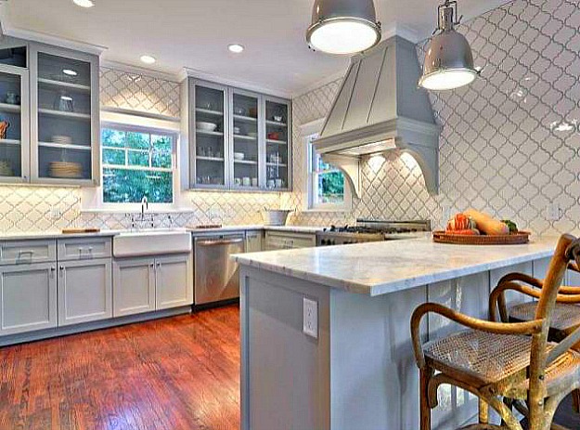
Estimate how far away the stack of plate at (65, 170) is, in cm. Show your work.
Edges: (49, 169), (82, 170)
Physical size: about 32.5 cm
Size in pixels = sqrt((82 - 49)^2 + (170 - 169)^2) = 33 px
Focal length: about 350 px
Distance from the camera = focal length * physical size / size in pixels = 350 * 32.5 / 33 = 344.7 cm
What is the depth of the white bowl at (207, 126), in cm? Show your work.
Edges: (196, 125), (216, 127)
Physical size: about 26.0 cm
Size in pixels = sqrt((216 - 196)^2 + (127 - 125)^2) = 20 px
Distance from the camera = focal length * physical size / size in pixels = 350 * 26.0 / 20 = 455.0 cm
